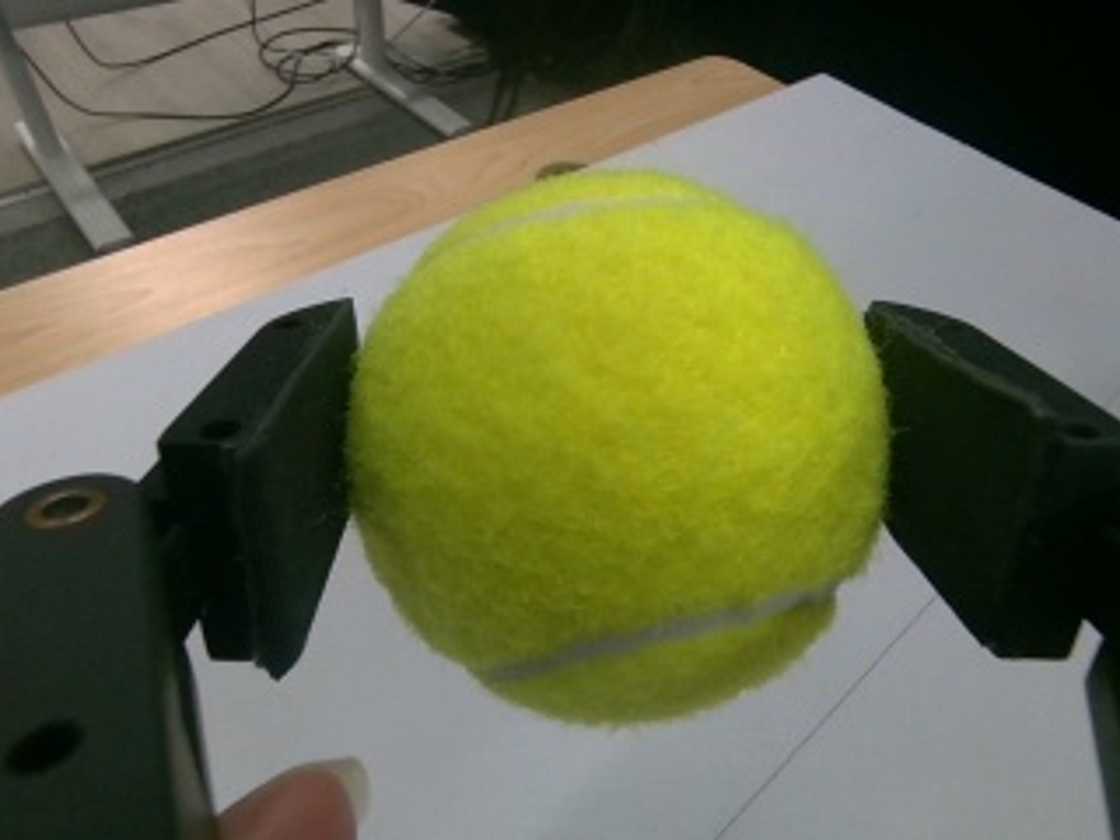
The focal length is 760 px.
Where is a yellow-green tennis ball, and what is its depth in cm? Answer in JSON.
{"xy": [617, 439], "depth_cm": 7.9}
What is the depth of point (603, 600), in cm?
8.2
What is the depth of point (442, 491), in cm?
8.6
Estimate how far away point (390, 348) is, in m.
0.094
